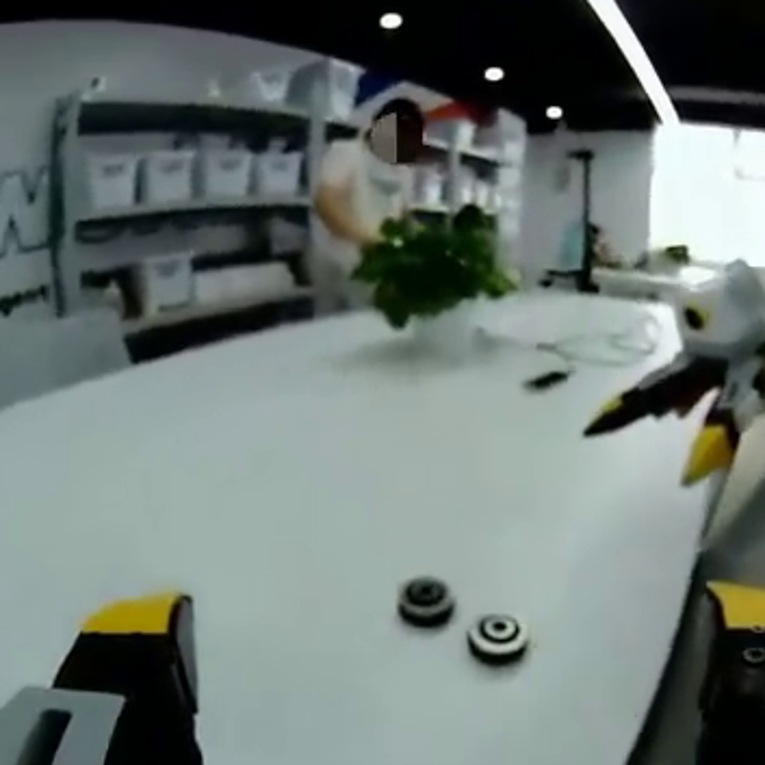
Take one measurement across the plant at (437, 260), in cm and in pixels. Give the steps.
Real size: about 28.9 cm
Endpoints: (367, 283), (495, 243)
Size in pixels = sqrt((495 - 367)^2 + (283 - 243)^2) = 134 px
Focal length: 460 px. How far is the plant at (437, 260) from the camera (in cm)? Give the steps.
Distance from the camera = focal length * real size / size in pixels = 460 * 28.9 / 134 = 99.2 cm
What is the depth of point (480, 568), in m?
0.38
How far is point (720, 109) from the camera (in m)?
3.84
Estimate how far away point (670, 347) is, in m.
1.12
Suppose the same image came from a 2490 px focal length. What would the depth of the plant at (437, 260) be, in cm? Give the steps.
Distance from the camera = focal length * real size / size in pixels = 2490 * 28.9 / 134 = 537.0 cm
